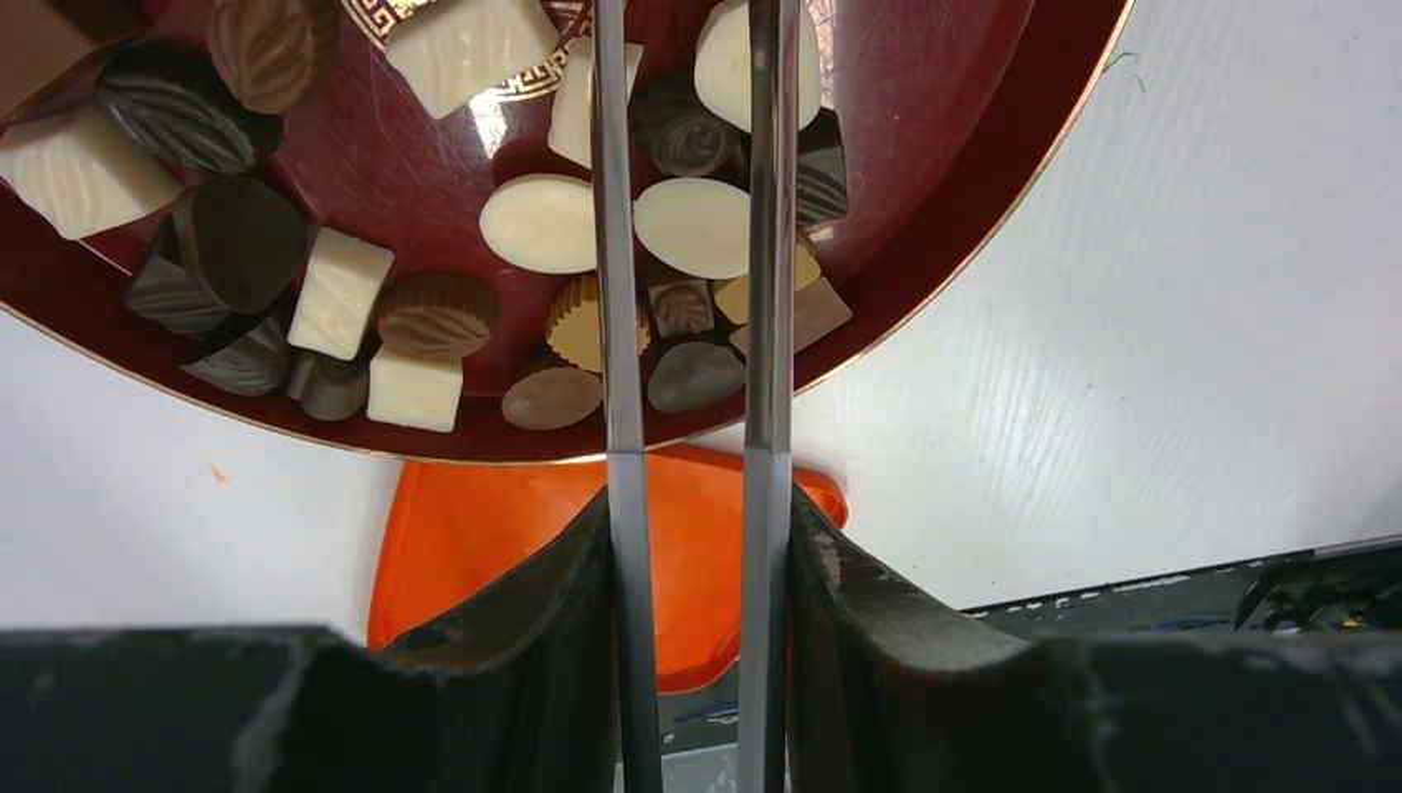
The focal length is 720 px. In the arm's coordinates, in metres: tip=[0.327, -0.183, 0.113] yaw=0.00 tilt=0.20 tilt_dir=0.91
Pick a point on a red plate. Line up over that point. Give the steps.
Red plate: at (961, 75)
Going straight down, the gripper lands at: (668, 274)
Gap right in the image ≈ 0.084 m
Gap up in the image ≈ 0.050 m
Image right, in the arm's axes = (cos(yaw), sin(yaw)) = (cos(0.00), sin(0.00)) = (1.000, 0.000)
Image up, in the arm's axes = (-sin(yaw), cos(yaw)) = (0.000, 1.000)
Move = gap right × image right + gap up × image up = 0.084 × (1.000, 0.000) + 0.050 × (0.000, 1.000) = (0.084, 0.050) m
Goal = tip + move = (0.327, -0.183) + (0.084, 0.050) = (0.411, -0.133) m
Length of the move = √(0.084² + 0.050²) = 0.098 m
Lined up already (within 0.02 m)? 0.098 ≥ 0.02, so no
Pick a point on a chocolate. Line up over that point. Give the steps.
Chocolate: at (167, 99)
Going straight down, the gripper lands at: (668, 274)
Gap right in the image ≈ -0.112 m
Gap up in the image ≈ 0.058 m
Image right, in the arm's axes = (cos(yaw), sin(yaw)) = (cos(0.00), sin(0.00)) = (1.000, 0.000)
Image up, in the arm's axes = (-sin(yaw), cos(yaw)) = (0.000, 1.000)
Move = gap right × image right + gap up × image up = -0.112 × (1.000, 0.000) + 0.058 × (0.000, 1.000) = (-0.112, 0.058) m
Goal = tip + move = (0.327, -0.183) + (-0.112, 0.058) = (0.215, -0.125) m
Length of the move = √((-0.112)² + 0.058²) = 0.126 m
Lined up already (within 0.02 m)? 0.126 ≥ 0.02, so no
